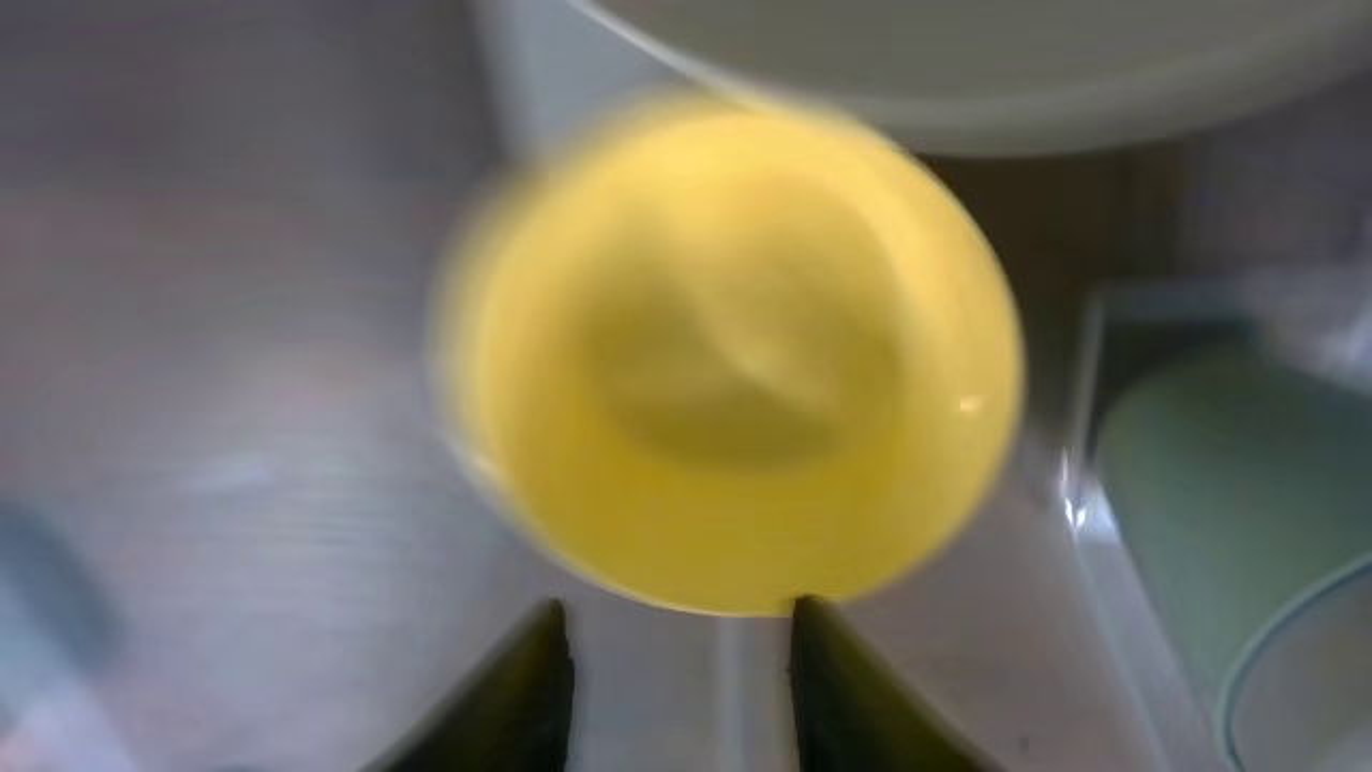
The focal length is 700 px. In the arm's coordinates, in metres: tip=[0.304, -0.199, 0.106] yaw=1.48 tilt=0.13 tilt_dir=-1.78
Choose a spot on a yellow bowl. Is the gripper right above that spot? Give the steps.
Yellow bowl: at (725, 333)
Where the gripper would land: (738, 339)
Offset right in the image: about -0.004 m
Offset up in the image: about 0.002 m
Image right, in the arm's axes = (cos(yaw), sin(yaw)) = (cos(1.48), sin(1.48)) = (0.091, 0.996)
Image up, in the arm's axes = (-sin(yaw), cos(yaw)) = (-0.996, 0.091)
Move = offset right * image right + offset up * image up = -0.004 * (0.091, 0.996) + 0.002 * (-0.996, 0.091) = (-0.002, -0.004) m
Goal = tip + move = (0.304, -0.199) + (-0.002, -0.004) = (0.302, -0.203) m
Length of the move = sqrt((-0.002)^2 + (-0.004)^2) = 0.004 m
Lined up (within 0.02 m)? 0.004 < 0.02, so yes
